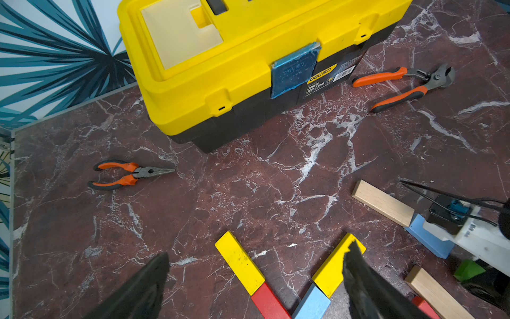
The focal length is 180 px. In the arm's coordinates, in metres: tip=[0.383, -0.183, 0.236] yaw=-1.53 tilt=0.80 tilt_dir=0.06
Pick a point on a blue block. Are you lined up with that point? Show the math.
Blue block: at (440, 247)
Where the gripper would land if lowered straight down: (258, 235)
Offset right in the picture ≈ 0.277 m
Offset up in the picture ≈ -0.017 m
Picture right, in the arm's axes = (cos(yaw), sin(yaw)) = (cos(-1.53), sin(-1.53)) = (0.041, -0.999)
Picture up, in the arm's axes = (-sin(yaw), cos(yaw)) = (0.999, 0.041)
Move = offset right · picture right + offset up · picture up = 0.277 · (0.041, -0.999) + (-0.017) · (0.999, 0.041) = (-0.006, -0.277) m
Goal = tip + move = (0.383, -0.183) + (-0.006, -0.277) = (0.377, -0.460) m
Distance to move = √((-0.006)² + (-0.277)²) = 0.277 m
Lined up (within 0.02 m)? 0.277 ≥ 0.02, so no
